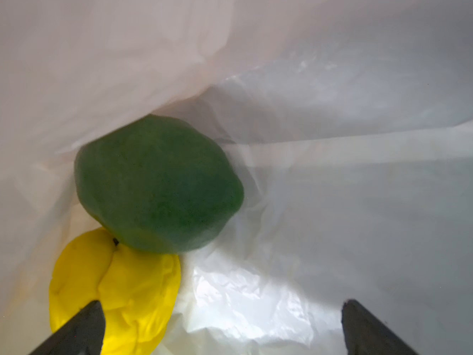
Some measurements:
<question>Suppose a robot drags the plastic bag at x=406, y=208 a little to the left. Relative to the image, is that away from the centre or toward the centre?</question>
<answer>toward the centre</answer>
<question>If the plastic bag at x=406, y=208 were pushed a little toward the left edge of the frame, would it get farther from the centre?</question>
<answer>no</answer>
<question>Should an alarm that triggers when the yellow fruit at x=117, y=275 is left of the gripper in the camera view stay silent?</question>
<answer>no</answer>
